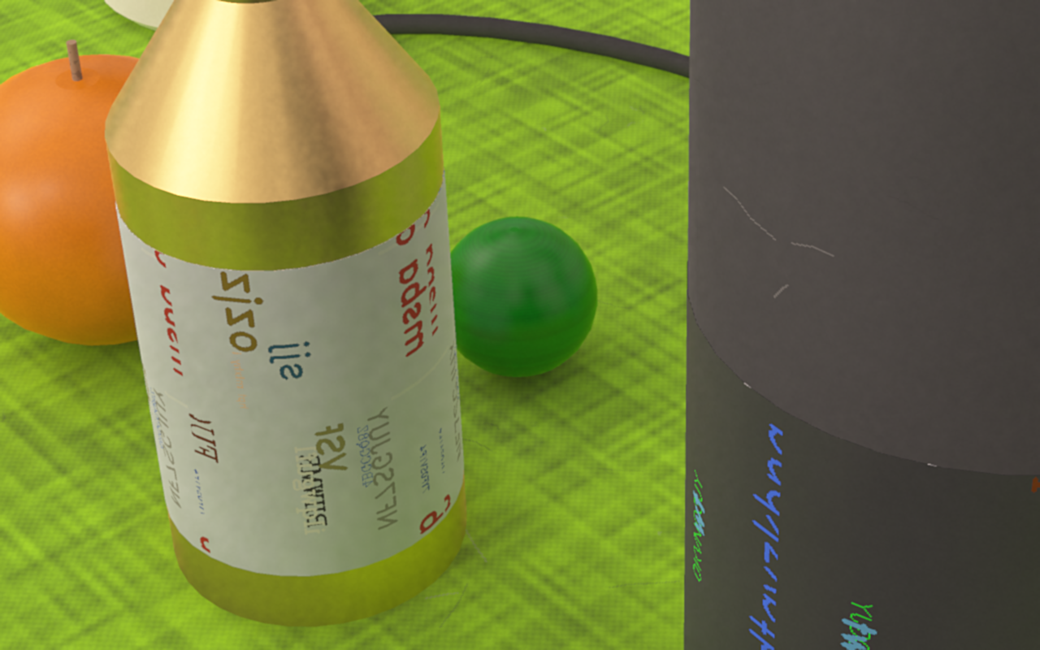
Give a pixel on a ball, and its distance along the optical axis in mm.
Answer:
[521,296], 535 mm

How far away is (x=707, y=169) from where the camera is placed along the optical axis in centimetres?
29.5

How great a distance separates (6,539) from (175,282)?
0.350 ft

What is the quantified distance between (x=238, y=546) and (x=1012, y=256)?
0.829 feet

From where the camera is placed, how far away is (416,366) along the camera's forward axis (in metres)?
0.465

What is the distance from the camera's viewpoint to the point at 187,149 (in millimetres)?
429

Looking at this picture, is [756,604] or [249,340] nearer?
[756,604]

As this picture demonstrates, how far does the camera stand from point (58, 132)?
1.764 feet

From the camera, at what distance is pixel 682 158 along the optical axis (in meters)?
0.644

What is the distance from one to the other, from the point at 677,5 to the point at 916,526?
0.447m

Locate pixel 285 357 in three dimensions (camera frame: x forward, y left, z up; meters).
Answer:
(0.448, 0.047, -0.007)

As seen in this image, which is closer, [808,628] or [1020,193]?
[1020,193]

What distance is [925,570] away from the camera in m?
0.296

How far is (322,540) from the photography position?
47.7 cm

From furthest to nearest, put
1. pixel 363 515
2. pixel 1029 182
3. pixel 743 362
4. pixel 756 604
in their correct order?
pixel 363 515
pixel 756 604
pixel 743 362
pixel 1029 182

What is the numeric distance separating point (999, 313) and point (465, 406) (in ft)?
0.960

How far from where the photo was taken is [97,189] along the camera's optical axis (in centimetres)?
53.4

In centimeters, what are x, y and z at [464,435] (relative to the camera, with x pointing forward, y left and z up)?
(54.3, 1.4, -2.7)
